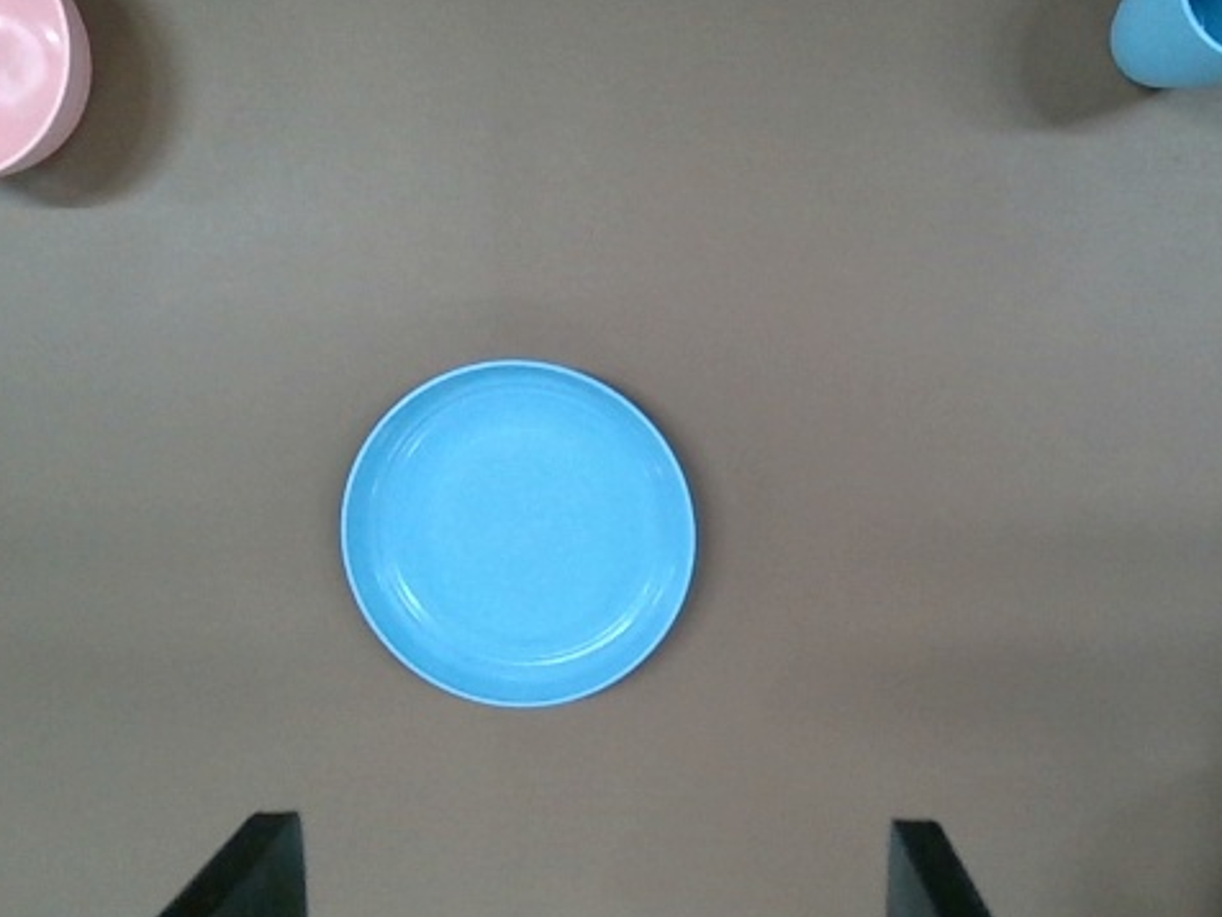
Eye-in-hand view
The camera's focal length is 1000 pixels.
> For a 3in opening, is the blue dish narrow enough? (Y/N)
N
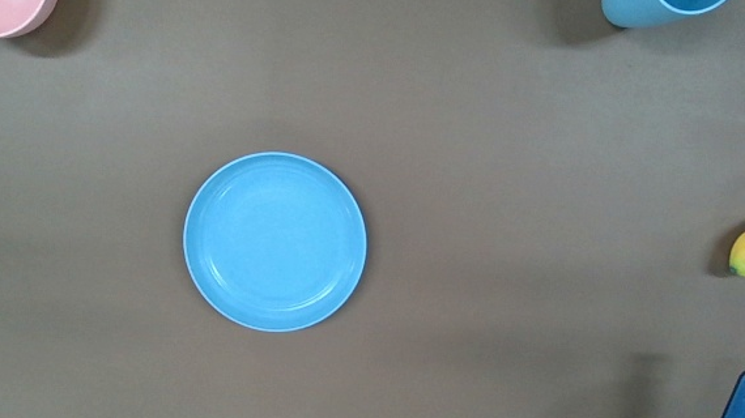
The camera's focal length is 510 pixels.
> For a 4in opening, is the blue plate narrow enough? (Y/N)
N
